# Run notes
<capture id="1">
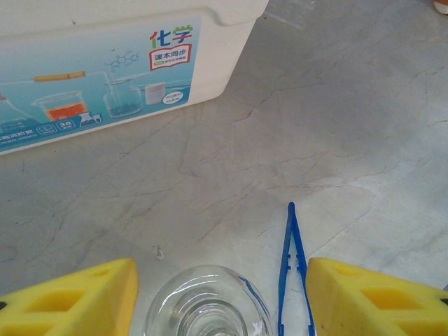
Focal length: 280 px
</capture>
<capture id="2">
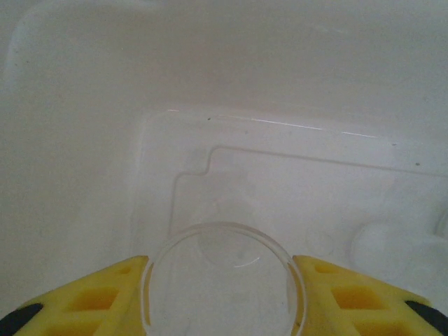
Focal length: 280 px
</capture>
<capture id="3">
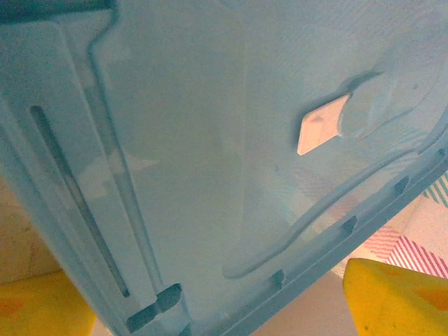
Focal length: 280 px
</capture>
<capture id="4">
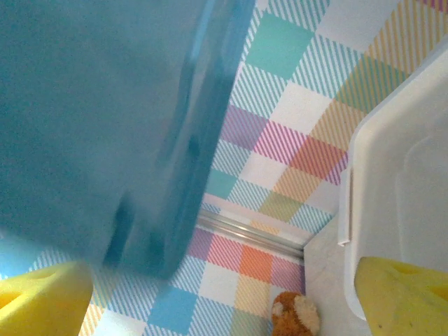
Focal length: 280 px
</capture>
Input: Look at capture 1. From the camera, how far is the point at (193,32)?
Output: Approximately 173mm.
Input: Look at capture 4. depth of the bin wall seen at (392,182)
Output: It's 325mm away.
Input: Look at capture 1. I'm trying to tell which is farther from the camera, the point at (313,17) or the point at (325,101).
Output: My answer is the point at (313,17).
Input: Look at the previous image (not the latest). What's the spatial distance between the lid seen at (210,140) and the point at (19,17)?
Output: approx 51mm
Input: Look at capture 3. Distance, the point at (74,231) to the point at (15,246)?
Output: I'd say 13mm.
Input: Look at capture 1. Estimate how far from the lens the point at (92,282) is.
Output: 72mm.
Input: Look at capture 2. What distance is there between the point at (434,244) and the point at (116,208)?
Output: I'd say 213mm.
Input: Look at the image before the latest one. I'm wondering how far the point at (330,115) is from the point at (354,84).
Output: They're about 16mm apart.
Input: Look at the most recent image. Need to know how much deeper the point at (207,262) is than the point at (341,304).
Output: That's about 167mm.
